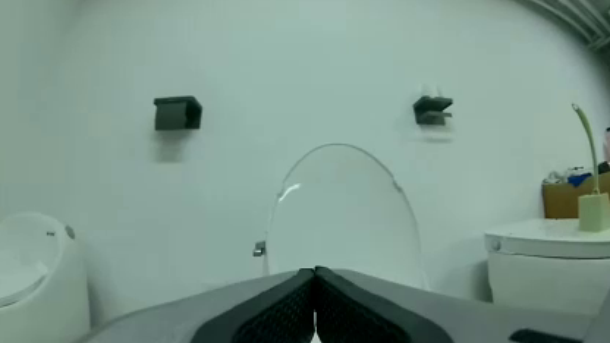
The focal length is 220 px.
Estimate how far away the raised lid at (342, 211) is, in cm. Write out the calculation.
Actual size ~ 34.6 cm
Endpoints: (273, 205), (415, 219)
Size in the image = sqrt((415 - 273)**2 + (219 - 205)**2) = 143 px
Depth = focal length * actual size / size in the image = 220 * 34.6 / 143 = 53.2 cm
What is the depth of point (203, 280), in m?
0.722
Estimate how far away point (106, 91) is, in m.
0.878
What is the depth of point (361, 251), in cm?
47.9
